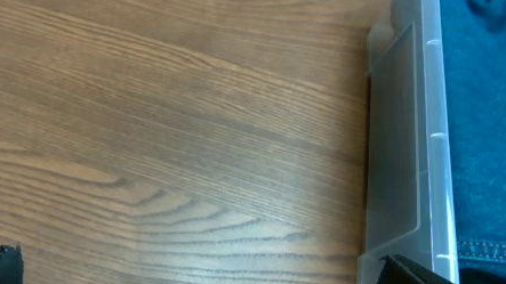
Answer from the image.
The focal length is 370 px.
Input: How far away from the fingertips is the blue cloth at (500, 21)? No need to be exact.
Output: 16 inches
